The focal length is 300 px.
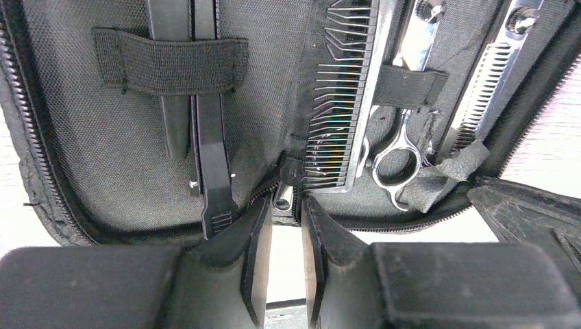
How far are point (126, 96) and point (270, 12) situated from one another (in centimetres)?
5.2

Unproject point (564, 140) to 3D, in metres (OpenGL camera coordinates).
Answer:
(0.171, 0.015, -0.182)

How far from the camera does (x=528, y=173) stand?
0.632ft

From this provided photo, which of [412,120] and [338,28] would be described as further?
[412,120]

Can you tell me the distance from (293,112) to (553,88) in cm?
11.1

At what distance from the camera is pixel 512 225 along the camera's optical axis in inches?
5.49

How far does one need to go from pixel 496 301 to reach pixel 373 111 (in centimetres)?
10.4

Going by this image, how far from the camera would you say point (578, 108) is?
6.64 inches

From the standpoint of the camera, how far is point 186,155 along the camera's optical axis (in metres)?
0.11

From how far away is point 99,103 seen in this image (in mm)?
90

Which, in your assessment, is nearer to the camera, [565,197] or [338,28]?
[338,28]

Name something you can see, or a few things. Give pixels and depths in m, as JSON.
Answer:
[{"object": "elastic strap", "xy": [171, 62], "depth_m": 0.080}, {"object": "black comb", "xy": [349, 89], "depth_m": 0.113}, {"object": "zip case", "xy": [103, 157], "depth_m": 0.101}]

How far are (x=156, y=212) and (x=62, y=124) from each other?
0.146 feet

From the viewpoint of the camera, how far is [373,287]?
3.6cm

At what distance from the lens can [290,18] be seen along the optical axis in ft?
0.32

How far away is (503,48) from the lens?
11.8 centimetres

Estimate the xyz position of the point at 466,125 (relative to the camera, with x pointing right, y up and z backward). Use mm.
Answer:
(82, 19, -137)

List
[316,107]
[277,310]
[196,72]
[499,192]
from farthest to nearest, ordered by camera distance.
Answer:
[277,310] → [499,192] → [316,107] → [196,72]
